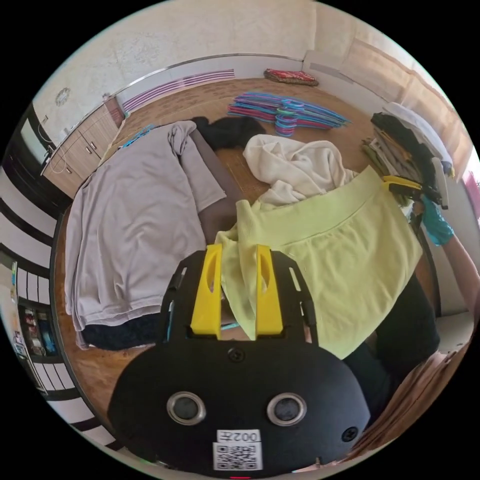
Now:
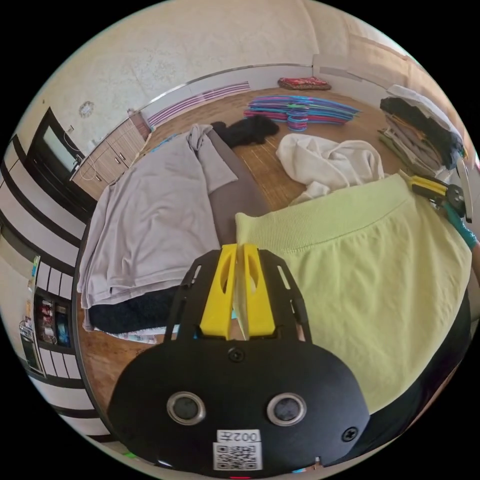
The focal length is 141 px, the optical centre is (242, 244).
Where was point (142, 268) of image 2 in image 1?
[135, 292]
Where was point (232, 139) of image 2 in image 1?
[216, 141]
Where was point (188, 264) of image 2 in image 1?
hidden
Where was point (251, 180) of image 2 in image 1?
[240, 197]
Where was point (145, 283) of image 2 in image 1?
[141, 305]
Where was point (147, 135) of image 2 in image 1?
[120, 121]
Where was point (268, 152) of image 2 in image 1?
hidden
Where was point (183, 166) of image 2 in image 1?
[165, 173]
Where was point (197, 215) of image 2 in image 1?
[189, 238]
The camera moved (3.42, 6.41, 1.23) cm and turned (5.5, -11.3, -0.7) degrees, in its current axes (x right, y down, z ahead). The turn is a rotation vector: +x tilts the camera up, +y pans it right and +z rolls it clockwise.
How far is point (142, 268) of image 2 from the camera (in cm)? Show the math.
Same point in image 1: (135, 292)
Lens distortion: too large to triangulate
Depth ≈ 23.1 cm
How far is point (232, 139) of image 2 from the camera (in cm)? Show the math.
Same point in image 1: (216, 141)
Lens distortion: too large to triangulate
Depth ≈ 39.1 cm
